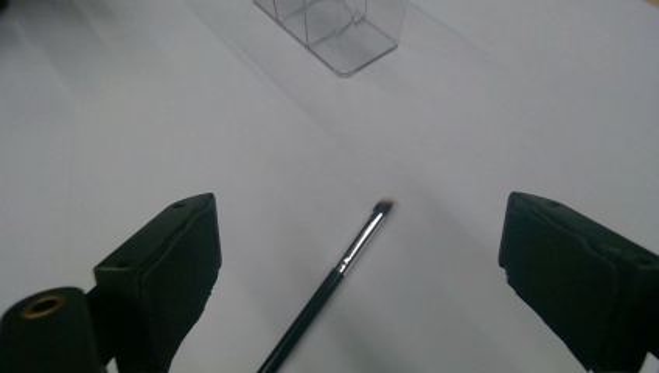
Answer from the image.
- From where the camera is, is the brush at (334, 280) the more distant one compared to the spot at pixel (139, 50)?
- no
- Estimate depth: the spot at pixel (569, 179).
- approx. 20.5 cm
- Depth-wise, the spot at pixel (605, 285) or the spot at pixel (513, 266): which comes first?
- the spot at pixel (605, 285)
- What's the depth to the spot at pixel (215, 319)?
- approx. 16.8 cm
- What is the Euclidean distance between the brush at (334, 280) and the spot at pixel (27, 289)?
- approx. 16.0 cm
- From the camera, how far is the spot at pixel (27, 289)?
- approx. 17.5 cm
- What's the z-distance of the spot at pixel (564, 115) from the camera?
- approx. 22.9 cm
